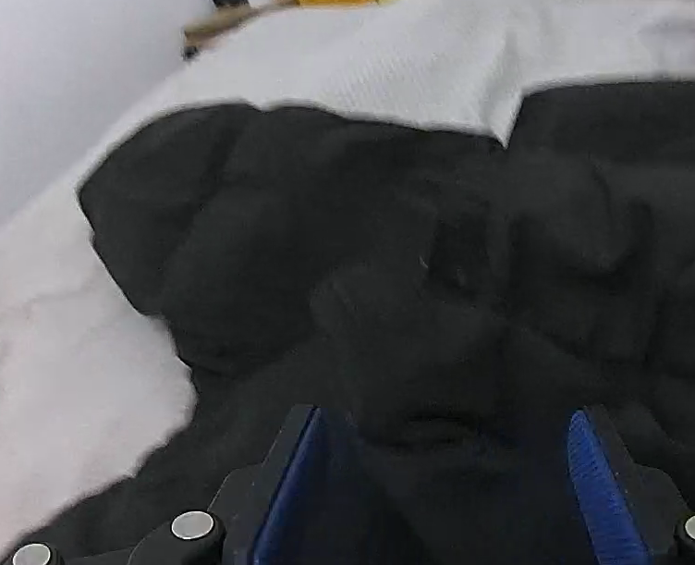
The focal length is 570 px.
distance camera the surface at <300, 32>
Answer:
74.2 cm
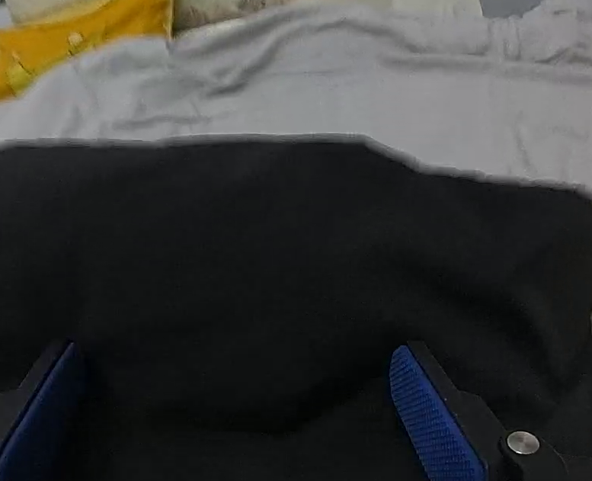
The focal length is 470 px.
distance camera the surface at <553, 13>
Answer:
65.0 cm
